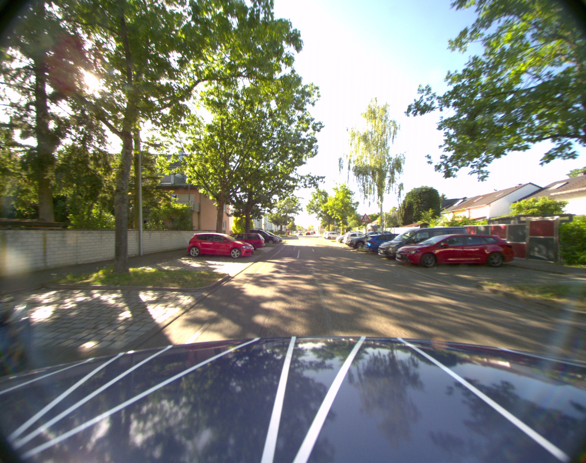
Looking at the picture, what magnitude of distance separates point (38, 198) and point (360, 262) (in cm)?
1463

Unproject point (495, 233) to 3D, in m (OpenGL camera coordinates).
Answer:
(11.56, 0.00, -11.83)

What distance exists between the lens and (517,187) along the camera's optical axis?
31501 millimetres

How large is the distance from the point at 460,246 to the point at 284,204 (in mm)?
57386

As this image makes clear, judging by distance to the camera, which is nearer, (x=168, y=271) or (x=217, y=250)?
(x=168, y=271)

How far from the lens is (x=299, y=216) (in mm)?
65794

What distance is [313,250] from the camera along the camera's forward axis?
18.9 meters

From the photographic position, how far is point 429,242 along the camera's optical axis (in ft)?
33.6

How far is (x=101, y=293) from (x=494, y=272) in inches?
543

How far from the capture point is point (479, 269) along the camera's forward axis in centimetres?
920

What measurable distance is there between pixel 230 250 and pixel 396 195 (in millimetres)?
13684

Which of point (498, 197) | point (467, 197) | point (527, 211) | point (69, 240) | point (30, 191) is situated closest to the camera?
point (69, 240)

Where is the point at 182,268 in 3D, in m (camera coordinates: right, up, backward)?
(-5.04, -1.56, -9.29)

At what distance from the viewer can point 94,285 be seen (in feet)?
19.2

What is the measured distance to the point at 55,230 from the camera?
7.83 m

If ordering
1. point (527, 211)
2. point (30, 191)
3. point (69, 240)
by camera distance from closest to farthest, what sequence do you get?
point (69, 240)
point (30, 191)
point (527, 211)

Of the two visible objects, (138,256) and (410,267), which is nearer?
(410,267)

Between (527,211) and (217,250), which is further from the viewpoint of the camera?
(527,211)

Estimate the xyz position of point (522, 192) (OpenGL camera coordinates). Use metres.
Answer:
(33.18, 5.98, -29.89)

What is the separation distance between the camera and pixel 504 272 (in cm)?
852

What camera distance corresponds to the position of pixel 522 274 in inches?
323

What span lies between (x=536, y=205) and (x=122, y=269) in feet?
107

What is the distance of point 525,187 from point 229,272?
140 ft
